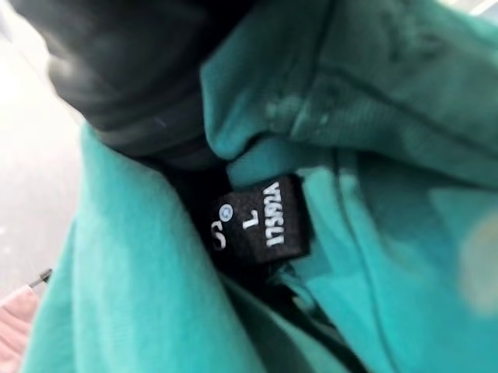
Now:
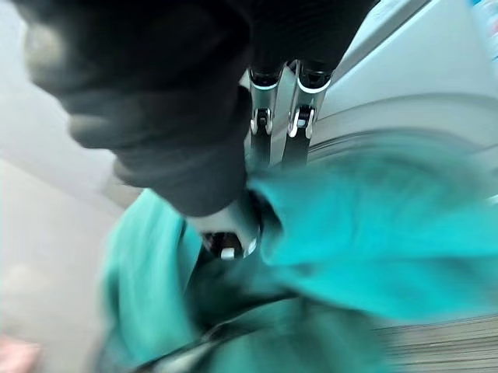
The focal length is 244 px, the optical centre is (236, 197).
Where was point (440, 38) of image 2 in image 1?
out of view
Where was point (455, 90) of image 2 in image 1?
out of view
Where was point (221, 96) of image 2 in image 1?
on the gripper
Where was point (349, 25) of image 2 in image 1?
on the gripper
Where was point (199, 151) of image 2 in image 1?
on the gripper
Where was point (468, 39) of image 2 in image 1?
out of view
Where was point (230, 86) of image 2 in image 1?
on the gripper
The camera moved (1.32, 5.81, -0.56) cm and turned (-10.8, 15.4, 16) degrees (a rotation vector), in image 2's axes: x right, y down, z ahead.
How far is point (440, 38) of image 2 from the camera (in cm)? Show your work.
Same point in image 1: out of view, so can't triangulate
Estimated depth ~ 21.8 cm
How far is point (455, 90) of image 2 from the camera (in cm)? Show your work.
Same point in image 1: out of view, so can't triangulate
Estimated depth ~ 24.2 cm
